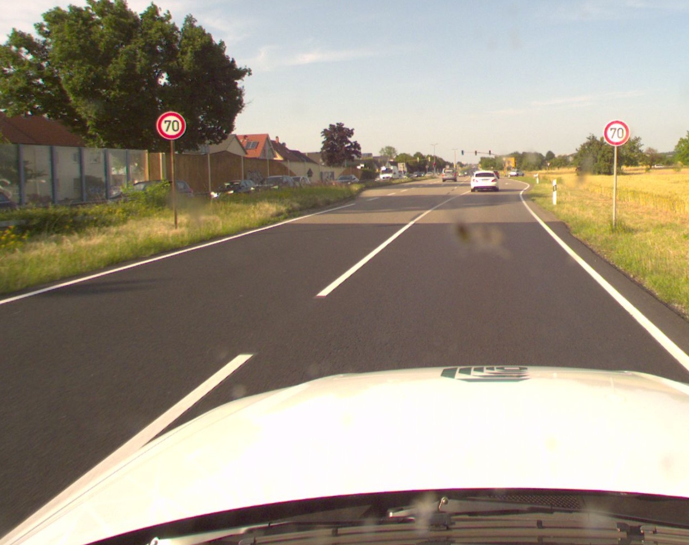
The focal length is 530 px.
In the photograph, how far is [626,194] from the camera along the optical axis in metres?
22.4

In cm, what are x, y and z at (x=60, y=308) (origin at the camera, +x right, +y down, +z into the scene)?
(-305, 31, 714)

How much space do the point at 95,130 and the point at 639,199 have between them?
36205 mm

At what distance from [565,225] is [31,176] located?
106 feet

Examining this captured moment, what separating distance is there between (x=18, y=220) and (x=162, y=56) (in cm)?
3228

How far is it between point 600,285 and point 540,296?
3.29ft

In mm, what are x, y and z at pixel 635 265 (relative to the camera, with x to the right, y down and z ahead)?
(4288, -9, 7258)

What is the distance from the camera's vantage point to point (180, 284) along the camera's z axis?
813 centimetres

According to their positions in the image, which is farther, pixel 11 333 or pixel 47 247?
pixel 47 247

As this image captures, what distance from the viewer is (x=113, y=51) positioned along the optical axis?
125 feet

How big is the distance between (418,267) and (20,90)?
40.2 meters

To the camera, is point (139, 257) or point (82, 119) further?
point (82, 119)

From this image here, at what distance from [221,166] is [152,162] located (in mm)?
8451

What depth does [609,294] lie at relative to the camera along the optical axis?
597 cm

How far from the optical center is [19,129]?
59899 millimetres

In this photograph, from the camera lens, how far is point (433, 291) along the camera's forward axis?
6805 mm

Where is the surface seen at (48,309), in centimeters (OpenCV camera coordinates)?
(-317, 32, 715)

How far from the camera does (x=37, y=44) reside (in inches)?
1607

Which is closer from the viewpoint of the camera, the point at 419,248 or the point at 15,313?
the point at 15,313

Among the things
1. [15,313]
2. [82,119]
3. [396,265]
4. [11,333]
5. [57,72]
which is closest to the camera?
[11,333]

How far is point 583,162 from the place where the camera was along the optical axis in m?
62.3

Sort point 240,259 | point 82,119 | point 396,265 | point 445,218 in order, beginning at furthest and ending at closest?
point 82,119 → point 445,218 → point 240,259 → point 396,265

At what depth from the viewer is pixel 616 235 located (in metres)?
10.7
